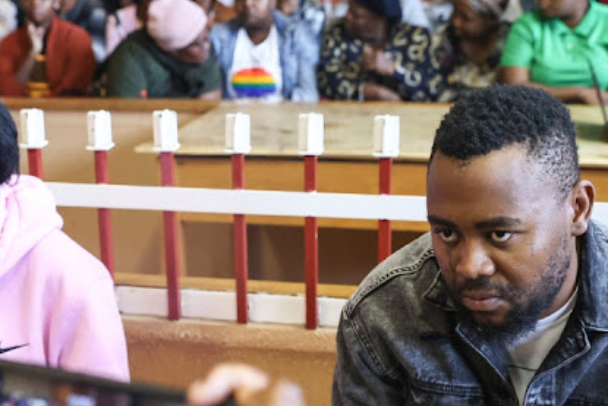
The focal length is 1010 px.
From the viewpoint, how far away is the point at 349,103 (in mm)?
3960

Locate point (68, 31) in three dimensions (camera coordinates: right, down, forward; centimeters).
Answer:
(-109, -79, 469)

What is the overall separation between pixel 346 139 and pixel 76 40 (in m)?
1.84

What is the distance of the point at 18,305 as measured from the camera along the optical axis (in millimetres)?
1810

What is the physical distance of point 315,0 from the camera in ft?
19.5

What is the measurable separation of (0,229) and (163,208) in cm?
64

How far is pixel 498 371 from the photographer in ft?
5.18

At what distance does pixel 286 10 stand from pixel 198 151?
6.37 feet

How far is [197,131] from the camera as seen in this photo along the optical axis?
137 inches

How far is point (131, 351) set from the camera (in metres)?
2.54

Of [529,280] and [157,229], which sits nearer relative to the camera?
[529,280]

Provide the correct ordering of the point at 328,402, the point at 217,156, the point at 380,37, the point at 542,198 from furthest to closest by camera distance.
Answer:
the point at 380,37
the point at 217,156
the point at 328,402
the point at 542,198

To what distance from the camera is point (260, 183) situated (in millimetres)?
3334

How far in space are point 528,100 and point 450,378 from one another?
1.47ft

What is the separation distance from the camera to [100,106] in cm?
382

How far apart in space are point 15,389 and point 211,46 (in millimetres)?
3638

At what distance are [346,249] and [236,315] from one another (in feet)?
4.29

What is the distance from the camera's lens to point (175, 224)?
2487mm

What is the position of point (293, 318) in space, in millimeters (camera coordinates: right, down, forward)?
(-25, 285, 2486)

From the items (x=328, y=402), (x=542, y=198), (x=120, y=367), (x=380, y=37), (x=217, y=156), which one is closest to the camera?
(x=542, y=198)

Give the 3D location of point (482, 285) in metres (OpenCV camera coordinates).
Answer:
(0.26, 0.12, 1.47)

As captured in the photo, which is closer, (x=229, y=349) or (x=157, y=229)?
(x=229, y=349)

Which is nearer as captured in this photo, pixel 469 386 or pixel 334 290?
pixel 469 386
